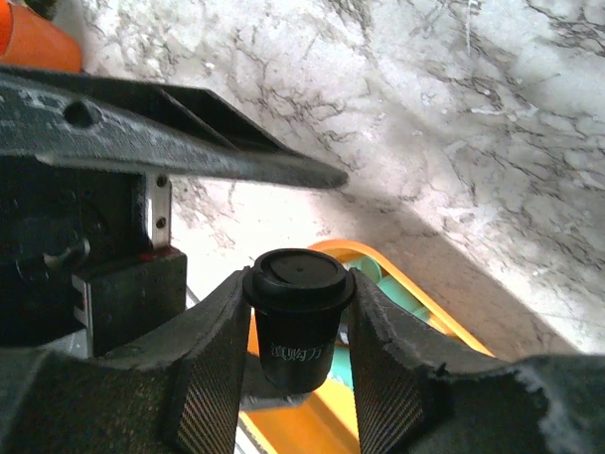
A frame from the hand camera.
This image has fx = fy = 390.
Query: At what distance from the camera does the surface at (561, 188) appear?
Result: About 283 millimeters
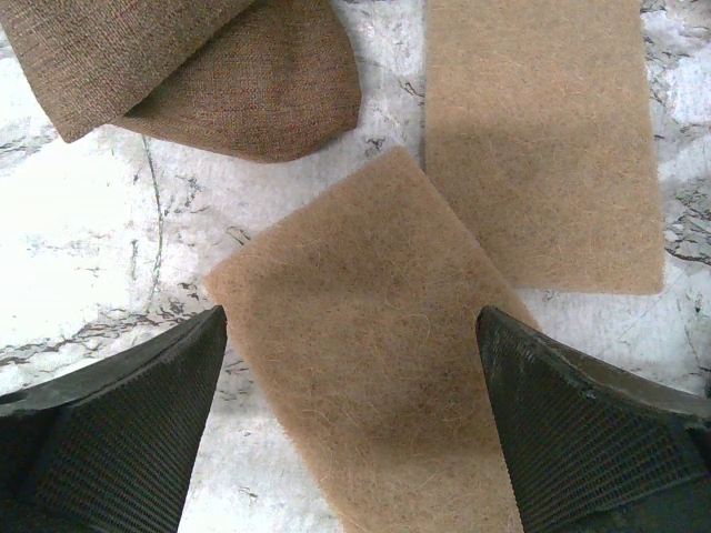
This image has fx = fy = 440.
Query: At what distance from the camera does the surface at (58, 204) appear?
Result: About 187 millimeters
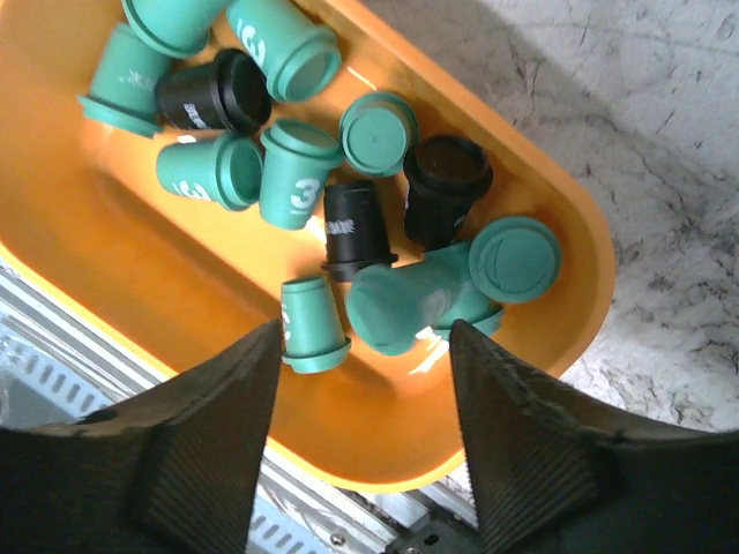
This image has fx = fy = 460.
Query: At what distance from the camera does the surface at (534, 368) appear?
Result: About 100 millimeters
